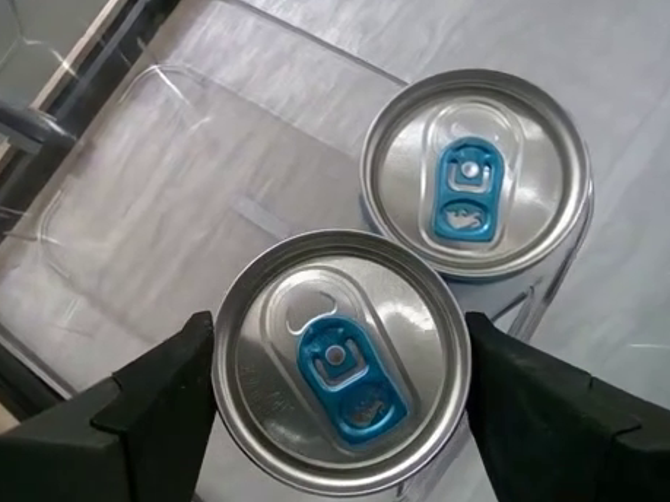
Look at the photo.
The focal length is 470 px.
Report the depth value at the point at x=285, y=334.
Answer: Around 4.0 in.
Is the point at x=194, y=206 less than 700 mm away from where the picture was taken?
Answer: Yes
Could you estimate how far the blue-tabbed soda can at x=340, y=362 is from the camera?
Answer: 3.9 in.
